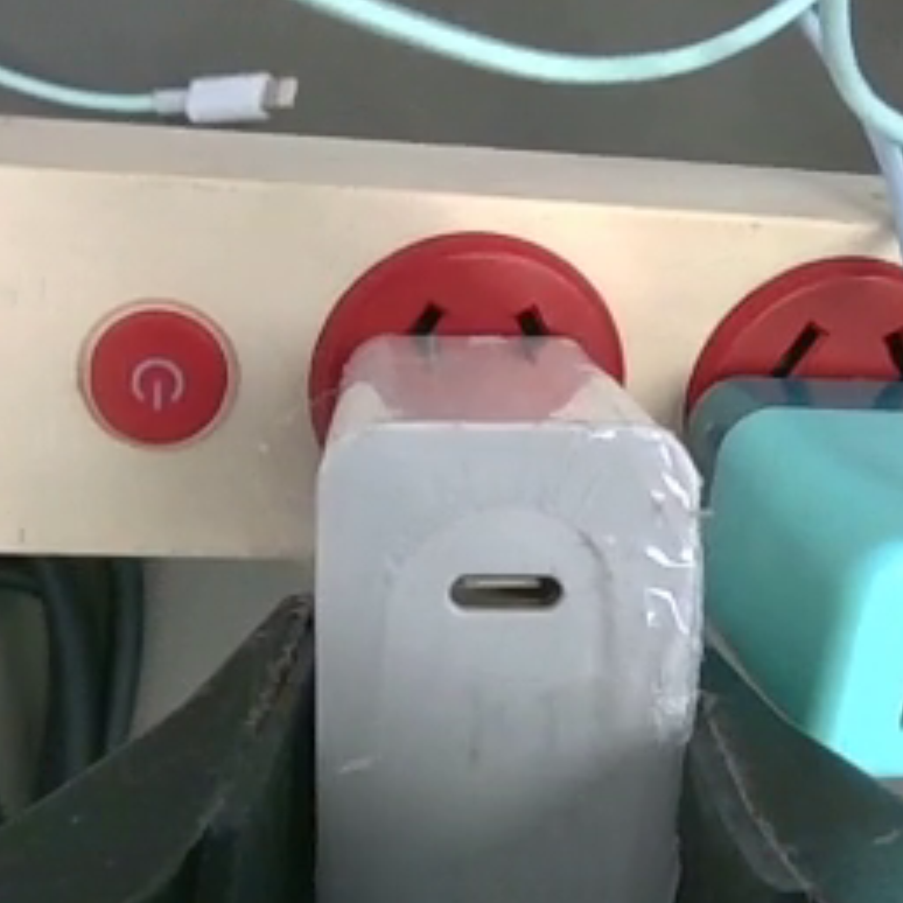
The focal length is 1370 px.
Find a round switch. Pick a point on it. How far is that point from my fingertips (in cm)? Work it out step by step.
Where the fingertips would meet: pixel (492, 637), depth ≈ 14.9 cm
Round switch: pixel (159, 362), depth ≈ 15.0 cm
Ahead = object depth - fingertip depth = 15.0 - 14.9 = 0.1 cm
Right of the fingertips ≈ -3.6 cm
Down from the fingertips ≈ -3.0 cm
Straight-line distance = √(ahead² + right² + down²) = √(0.1² + (-3.6)² + (-3.0)²) = 4.7 cm
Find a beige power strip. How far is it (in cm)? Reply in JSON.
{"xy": [204, 250], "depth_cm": 14.7}
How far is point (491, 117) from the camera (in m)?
0.281
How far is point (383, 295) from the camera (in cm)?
14.9
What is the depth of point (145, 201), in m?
0.145
